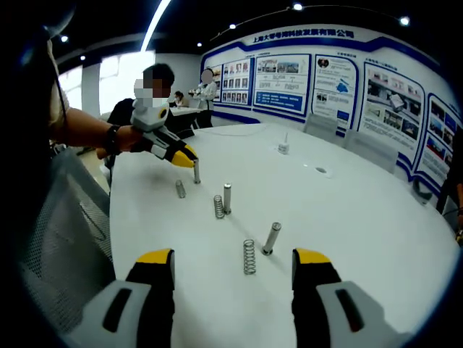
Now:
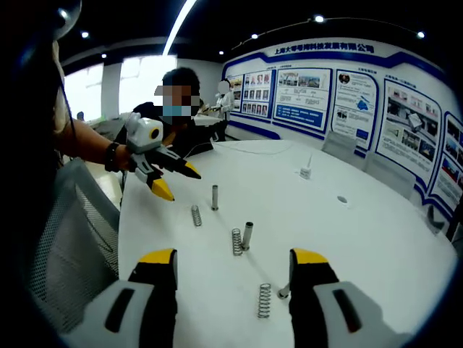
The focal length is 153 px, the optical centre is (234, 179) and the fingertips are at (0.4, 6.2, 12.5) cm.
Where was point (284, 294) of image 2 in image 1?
[268, 250]
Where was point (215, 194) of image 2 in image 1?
[197, 170]
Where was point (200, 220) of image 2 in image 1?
[184, 193]
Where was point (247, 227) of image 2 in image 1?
[226, 189]
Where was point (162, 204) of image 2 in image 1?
[148, 182]
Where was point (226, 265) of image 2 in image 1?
[211, 230]
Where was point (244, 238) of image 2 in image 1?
[224, 202]
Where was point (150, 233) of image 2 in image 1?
[138, 209]
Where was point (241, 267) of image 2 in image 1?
[225, 229]
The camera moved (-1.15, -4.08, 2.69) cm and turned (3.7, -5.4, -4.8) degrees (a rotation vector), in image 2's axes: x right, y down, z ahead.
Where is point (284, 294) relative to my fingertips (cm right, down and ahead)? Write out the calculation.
Same point in image 1: (268, 250)
Lens distortion: too large to triangulate
Depth by eye ≈ 15.6 cm
Right of the camera ≈ 6.9 cm
Down from the camera ≈ 15.7 cm
From the fingertips = (right, down, depth) - fingertips = (6.9, 15.7, 15.6) - (0.4, 6.2, 12.5) = (6.5, 9.5, 3.1) cm
Between the fingers? no
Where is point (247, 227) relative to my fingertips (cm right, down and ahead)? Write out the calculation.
Same point in image 1: (226, 189)
Lens distortion: too large to triangulate
Depth by eye ≈ 21.6 cm
Right of the camera ≈ 2.0 cm
Down from the camera ≈ 7.0 cm
From the fingertips = (right, down, depth) - fingertips = (2.0, 7.0, 21.6) - (0.4, 6.2, 12.5) = (1.6, 0.8, 9.1) cm
Between the fingers? no
